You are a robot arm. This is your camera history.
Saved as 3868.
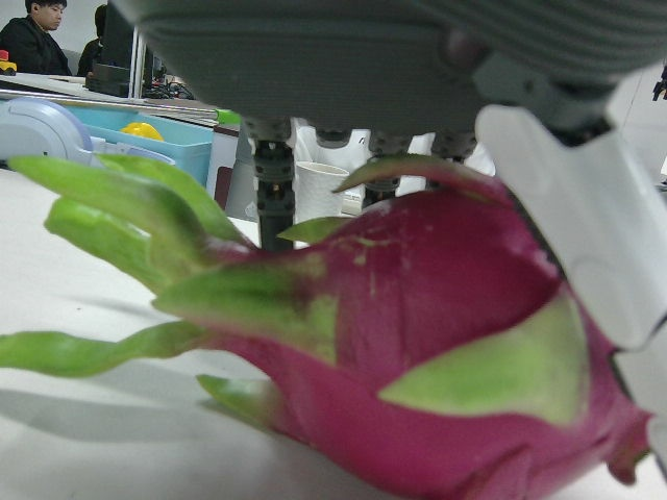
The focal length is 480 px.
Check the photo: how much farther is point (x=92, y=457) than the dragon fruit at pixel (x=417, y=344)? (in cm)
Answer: 4.4
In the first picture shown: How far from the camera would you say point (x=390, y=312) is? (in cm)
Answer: 11.0
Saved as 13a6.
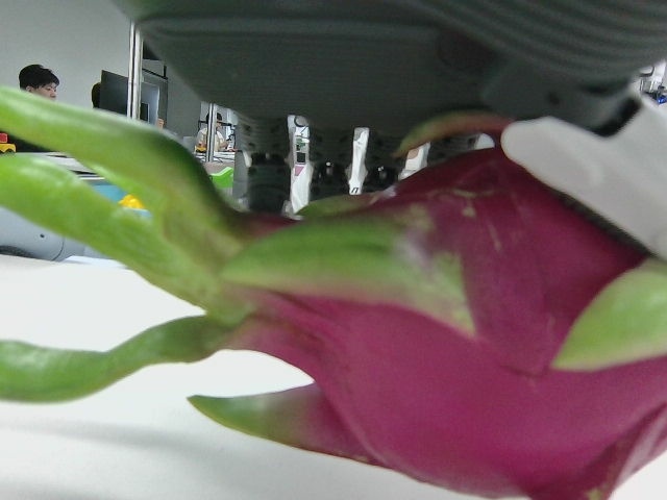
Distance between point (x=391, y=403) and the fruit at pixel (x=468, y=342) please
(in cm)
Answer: 2.3
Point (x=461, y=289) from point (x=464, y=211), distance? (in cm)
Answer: 1.4
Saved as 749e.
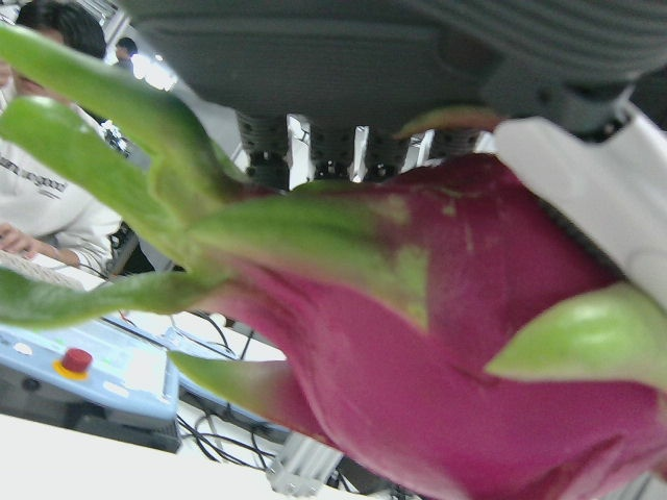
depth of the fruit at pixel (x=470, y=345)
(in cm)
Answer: 8.8
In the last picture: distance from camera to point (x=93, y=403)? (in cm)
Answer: 49.3
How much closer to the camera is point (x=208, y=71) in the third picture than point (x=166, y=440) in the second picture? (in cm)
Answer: 12.2
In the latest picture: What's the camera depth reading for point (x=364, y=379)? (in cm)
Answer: 10.4
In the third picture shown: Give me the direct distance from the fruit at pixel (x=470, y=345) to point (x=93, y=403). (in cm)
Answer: 50.8
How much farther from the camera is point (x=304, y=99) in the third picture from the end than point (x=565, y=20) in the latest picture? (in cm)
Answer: 3.0
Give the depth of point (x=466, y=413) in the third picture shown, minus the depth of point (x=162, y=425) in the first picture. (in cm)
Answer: -7.5
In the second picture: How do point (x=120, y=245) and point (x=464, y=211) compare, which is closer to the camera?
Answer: point (x=464, y=211)
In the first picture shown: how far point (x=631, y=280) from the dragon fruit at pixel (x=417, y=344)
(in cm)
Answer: 4.8
